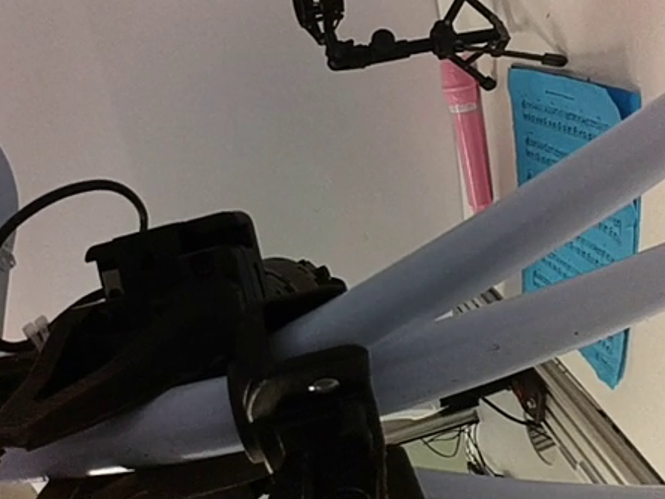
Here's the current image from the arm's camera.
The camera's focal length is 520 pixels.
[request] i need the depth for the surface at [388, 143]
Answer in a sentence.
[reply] The surface at [388, 143] lies at roughly 0.740 m from the camera.
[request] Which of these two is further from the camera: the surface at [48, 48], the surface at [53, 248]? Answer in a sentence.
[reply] Between the surface at [48, 48] and the surface at [53, 248], the one lying at greater depth is the surface at [53, 248].
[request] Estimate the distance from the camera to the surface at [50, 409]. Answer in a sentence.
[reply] From where the picture was taken, the surface at [50, 409] is about 0.096 m away.
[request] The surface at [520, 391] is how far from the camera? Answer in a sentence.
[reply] Measured from the camera, the surface at [520, 391] is 0.689 m away.
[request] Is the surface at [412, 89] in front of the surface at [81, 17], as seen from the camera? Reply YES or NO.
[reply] NO
